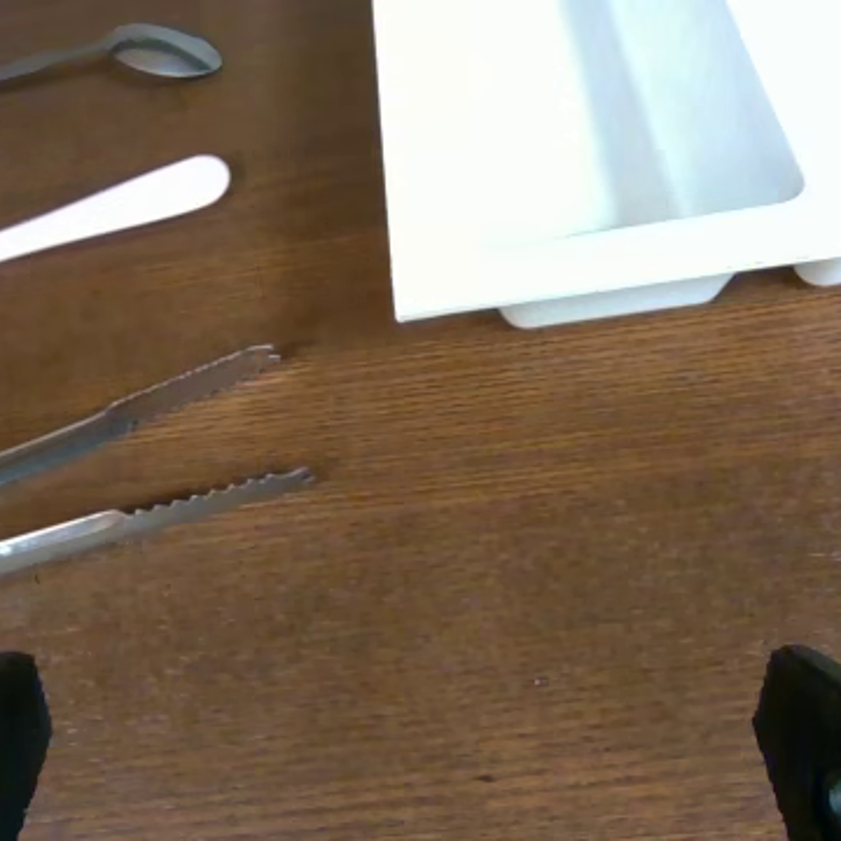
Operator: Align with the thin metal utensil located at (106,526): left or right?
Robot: left
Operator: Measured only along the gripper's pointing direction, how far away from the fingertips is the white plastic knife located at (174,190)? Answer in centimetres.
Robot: approx. 19.3 centimetres
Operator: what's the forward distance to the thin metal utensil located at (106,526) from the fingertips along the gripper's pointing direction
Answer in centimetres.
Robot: approx. 9.9 centimetres
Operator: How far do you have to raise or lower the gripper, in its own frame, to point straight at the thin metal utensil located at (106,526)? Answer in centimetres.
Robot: 4.2 centimetres down
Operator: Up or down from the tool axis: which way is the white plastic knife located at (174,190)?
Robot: up
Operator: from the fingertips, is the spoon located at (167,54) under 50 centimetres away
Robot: yes
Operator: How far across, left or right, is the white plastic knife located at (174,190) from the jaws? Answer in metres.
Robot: 0.079 metres left
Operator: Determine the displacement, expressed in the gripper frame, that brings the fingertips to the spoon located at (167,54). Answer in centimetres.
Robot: 9.2 centimetres left, 7.2 centimetres up, 25.0 centimetres forward
